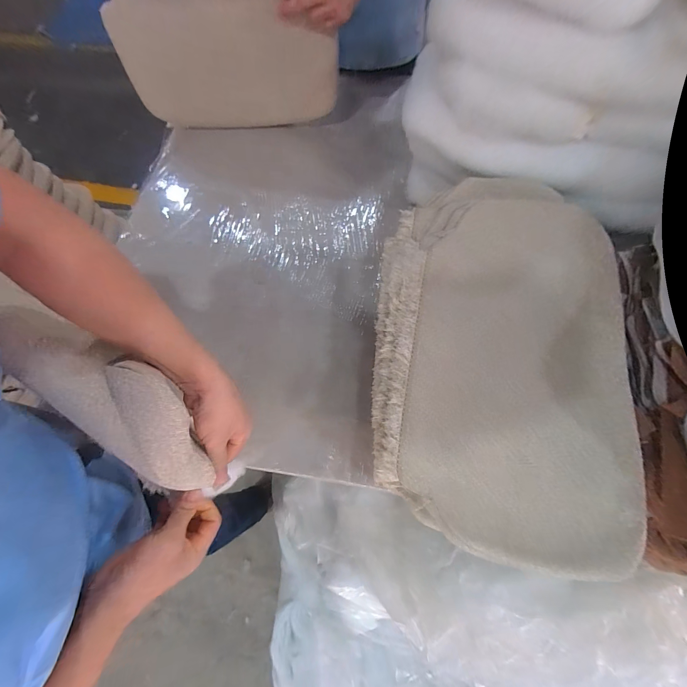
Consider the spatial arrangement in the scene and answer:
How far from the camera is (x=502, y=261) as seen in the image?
1.368 ft

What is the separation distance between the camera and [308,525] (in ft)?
2.104

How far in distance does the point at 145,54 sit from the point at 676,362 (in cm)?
107.1

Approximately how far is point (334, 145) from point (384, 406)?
0.669 metres

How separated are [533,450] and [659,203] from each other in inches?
15.59

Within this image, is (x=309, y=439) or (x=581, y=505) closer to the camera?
(x=581, y=505)

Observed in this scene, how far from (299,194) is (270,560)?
123.3cm

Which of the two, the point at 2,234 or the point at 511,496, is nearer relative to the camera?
the point at 2,234

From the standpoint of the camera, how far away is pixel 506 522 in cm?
31.4

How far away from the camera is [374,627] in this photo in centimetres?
59.9

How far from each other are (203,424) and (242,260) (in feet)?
1.291

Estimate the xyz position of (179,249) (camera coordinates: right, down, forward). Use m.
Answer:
(-0.360, -0.206, 0.648)

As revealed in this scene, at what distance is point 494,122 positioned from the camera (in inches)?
16.11

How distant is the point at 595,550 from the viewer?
29.5 cm

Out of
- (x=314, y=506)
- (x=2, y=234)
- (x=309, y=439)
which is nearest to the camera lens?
(x=2, y=234)

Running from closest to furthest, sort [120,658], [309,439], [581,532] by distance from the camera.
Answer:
[581,532]
[309,439]
[120,658]

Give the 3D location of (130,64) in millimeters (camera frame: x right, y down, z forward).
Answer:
(-469, -614, 651)

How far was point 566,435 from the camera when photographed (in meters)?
0.348

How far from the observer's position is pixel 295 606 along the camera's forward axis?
65.4cm

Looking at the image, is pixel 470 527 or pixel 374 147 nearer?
pixel 470 527

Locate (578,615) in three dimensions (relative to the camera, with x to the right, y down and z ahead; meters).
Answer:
(0.300, 0.347, 0.378)

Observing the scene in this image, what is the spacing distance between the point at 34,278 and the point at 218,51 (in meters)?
0.637

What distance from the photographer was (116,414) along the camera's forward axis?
1.016 ft
